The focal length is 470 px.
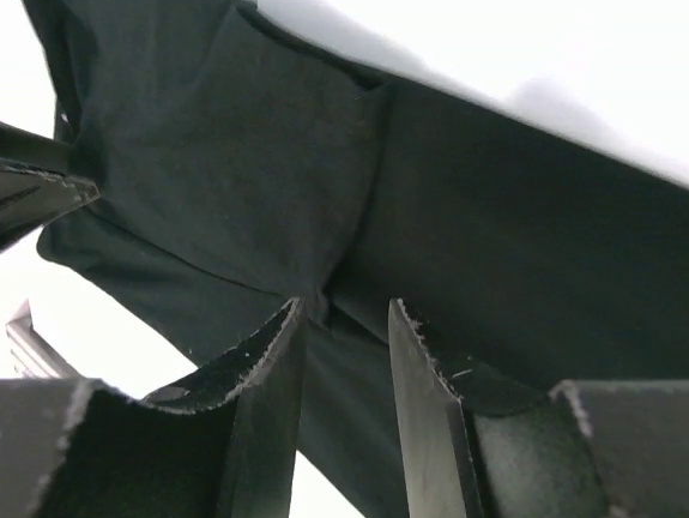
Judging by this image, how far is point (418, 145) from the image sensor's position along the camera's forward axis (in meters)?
0.202

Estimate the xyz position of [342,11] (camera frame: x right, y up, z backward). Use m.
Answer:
(-0.002, 0.115, -0.216)

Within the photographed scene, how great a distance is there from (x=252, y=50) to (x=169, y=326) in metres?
0.203

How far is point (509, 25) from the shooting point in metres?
0.177

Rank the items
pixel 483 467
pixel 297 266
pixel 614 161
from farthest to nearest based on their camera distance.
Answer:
pixel 297 266, pixel 614 161, pixel 483 467

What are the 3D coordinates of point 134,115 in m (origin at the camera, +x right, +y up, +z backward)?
(-0.133, 0.091, -0.296)

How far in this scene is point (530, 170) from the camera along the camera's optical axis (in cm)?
18.1

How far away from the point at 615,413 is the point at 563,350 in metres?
0.175

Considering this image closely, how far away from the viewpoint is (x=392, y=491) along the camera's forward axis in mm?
264

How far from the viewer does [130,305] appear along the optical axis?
359 mm

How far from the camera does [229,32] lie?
234 mm

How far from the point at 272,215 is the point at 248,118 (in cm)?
5.2

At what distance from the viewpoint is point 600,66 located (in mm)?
164

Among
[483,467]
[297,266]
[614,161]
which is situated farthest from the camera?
[297,266]

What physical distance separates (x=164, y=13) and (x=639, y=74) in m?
0.240

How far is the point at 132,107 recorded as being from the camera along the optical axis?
11.68 inches

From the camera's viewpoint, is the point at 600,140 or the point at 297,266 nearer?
the point at 600,140

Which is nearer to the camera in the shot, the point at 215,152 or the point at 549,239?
the point at 549,239

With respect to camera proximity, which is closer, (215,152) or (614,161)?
(614,161)

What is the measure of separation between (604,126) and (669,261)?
0.175 ft

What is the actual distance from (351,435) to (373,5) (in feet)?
0.723

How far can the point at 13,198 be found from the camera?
274 mm

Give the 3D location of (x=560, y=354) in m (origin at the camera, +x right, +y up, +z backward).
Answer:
(0.088, -0.039, -0.193)
